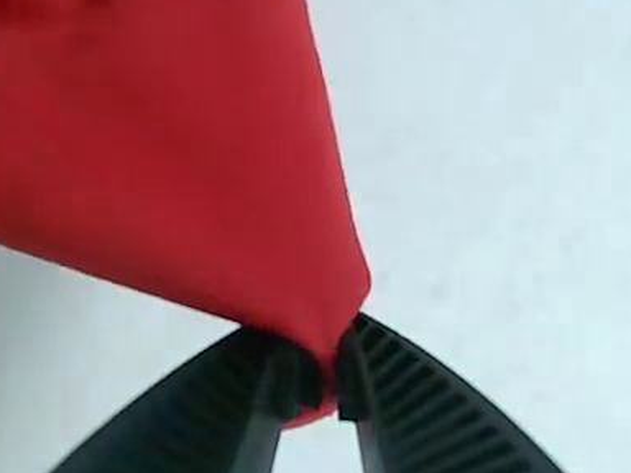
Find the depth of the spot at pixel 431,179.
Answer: 21.5 centimeters.
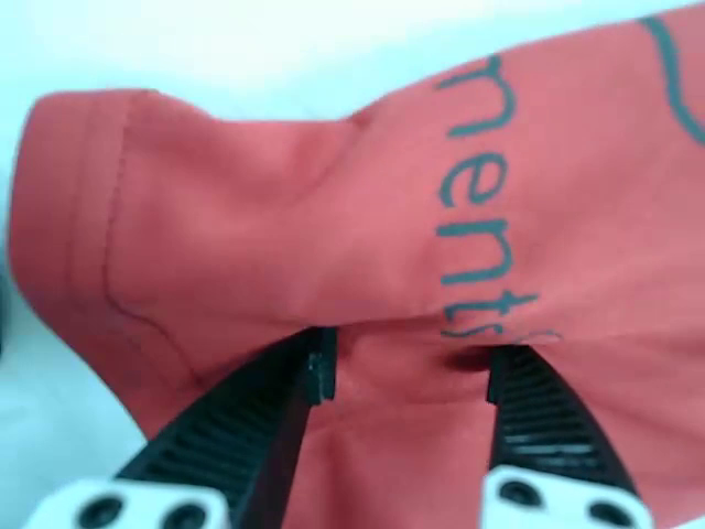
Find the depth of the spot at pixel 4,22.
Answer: 8.2 centimeters.
